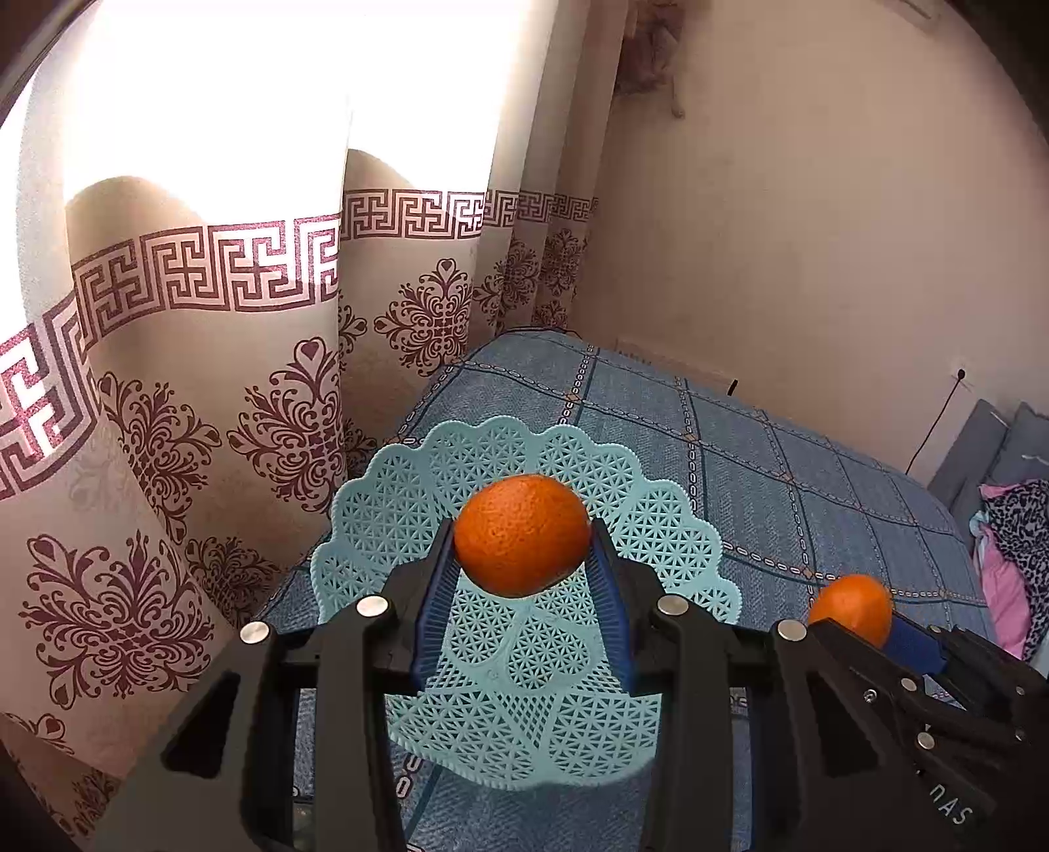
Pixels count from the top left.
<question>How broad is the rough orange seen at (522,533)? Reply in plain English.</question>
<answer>Width-wise, the rough orange seen at (522,533) comes in at 36 millimeters.</answer>
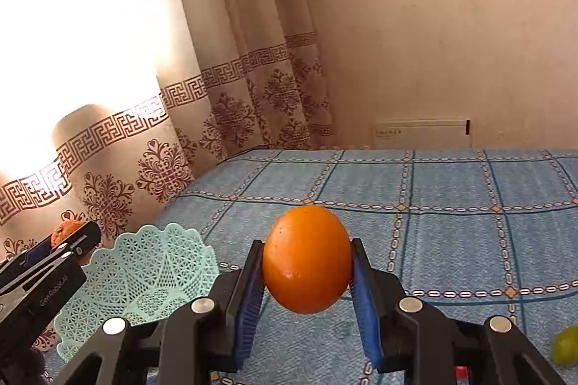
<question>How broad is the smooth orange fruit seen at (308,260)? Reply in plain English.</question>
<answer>Width-wise, the smooth orange fruit seen at (308,260) comes in at 33 millimeters.</answer>
